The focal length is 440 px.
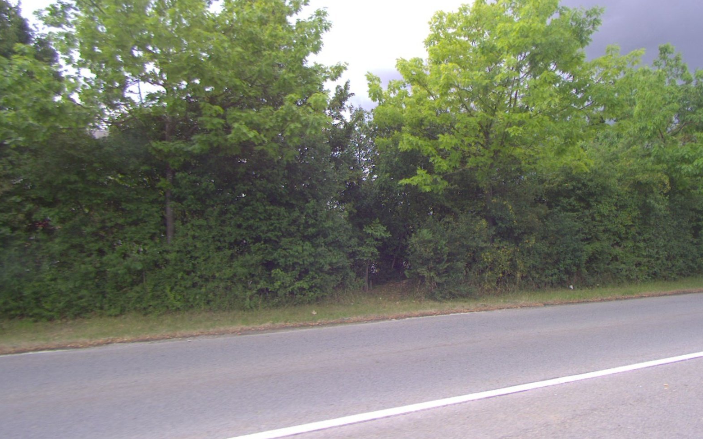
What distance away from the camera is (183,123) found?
32.4 ft

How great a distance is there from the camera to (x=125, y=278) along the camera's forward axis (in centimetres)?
889

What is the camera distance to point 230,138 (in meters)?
8.54

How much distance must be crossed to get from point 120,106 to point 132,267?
3.13 meters

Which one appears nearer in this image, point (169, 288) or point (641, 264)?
point (169, 288)

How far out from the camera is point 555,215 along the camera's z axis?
13141mm

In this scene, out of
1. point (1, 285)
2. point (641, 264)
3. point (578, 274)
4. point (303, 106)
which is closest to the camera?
point (303, 106)

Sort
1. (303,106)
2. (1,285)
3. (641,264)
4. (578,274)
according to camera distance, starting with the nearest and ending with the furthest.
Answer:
(303,106)
(1,285)
(578,274)
(641,264)

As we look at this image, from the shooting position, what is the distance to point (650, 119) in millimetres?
15283

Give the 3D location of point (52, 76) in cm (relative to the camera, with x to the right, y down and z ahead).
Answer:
(-474, -218, 718)

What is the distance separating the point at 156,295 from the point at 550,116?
930 cm

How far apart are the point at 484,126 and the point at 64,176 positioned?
10.6m

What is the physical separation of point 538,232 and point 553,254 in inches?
31.2

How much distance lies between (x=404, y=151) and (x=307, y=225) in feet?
12.6

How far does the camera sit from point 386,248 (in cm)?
1429

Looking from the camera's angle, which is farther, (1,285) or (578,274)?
(578,274)

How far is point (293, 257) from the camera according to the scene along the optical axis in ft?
32.3

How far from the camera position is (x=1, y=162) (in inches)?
342

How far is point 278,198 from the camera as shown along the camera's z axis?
401 inches

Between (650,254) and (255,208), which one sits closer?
(255,208)

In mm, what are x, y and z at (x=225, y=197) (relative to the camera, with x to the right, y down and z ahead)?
(-2632, -432, 9337)

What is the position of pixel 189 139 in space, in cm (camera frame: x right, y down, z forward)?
(-315, -151, 877)

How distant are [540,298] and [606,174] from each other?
250 inches
